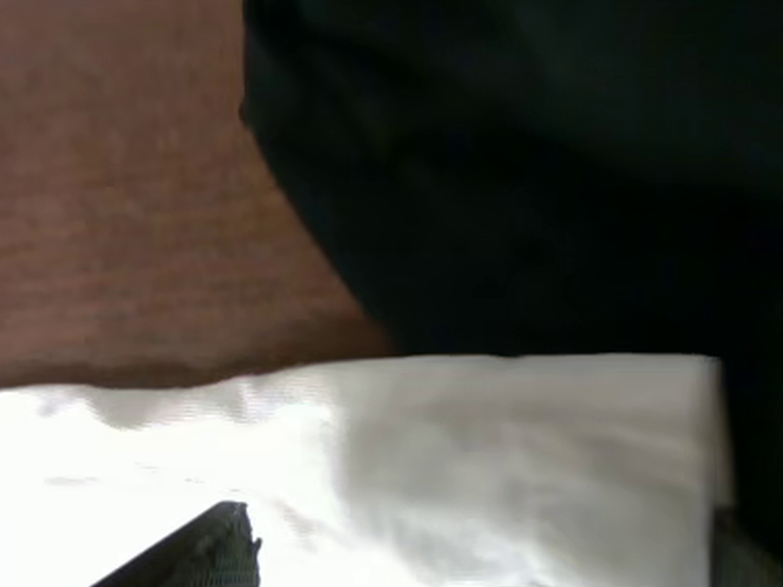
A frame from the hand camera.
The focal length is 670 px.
How far is the white cloth at (479, 492) from where the picture was taken, in inches? A rough figure will do. Approx. 4 inches.
